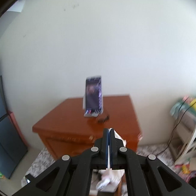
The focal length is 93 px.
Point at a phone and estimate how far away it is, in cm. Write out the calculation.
Position in the image: (93, 96)
Edges: (91, 76), (93, 116)
Size in pixels = √((93 − 91)² + (116 − 76)²) = 40 px
Real size ≈ 18.3 cm
Depth = focal length × real size / size in pixels = 93 × 18.3 / 40 = 42.5 cm
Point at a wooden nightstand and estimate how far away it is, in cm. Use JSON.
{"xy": [69, 120], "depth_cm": 38.1}
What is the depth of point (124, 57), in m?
0.540
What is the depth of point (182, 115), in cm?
51.4
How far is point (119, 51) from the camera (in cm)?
53.0
